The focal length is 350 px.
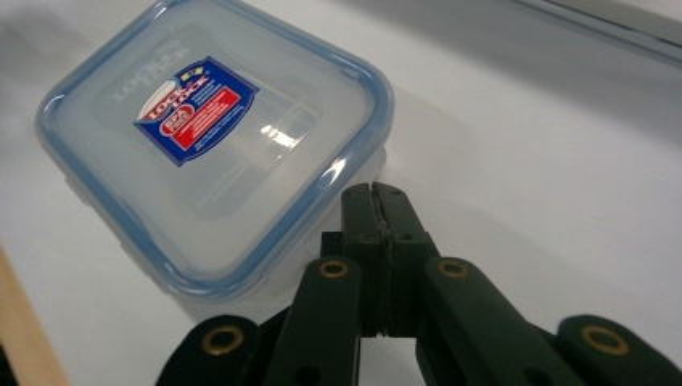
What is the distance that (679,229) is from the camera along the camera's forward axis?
0.412ft

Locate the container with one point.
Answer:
(209, 137)

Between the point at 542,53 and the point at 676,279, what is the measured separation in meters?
0.108

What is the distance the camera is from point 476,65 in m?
0.170

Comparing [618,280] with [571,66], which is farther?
[571,66]

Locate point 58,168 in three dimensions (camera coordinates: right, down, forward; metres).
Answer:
(-0.155, -0.014, 0.191)

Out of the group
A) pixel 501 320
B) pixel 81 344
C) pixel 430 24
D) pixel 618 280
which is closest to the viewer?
pixel 501 320

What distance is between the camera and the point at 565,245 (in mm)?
130

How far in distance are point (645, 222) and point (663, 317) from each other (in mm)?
33

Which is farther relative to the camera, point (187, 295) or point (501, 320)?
point (187, 295)

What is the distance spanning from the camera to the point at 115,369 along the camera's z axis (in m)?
0.143

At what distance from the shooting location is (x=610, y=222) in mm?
131

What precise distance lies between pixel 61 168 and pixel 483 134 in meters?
0.214

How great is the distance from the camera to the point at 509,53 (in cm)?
16.9

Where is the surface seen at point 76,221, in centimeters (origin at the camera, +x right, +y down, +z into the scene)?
(-13.3, 1.4, 17.5)

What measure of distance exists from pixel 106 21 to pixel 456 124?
0.796ft

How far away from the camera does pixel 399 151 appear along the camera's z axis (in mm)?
159

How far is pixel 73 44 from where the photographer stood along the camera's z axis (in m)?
0.235
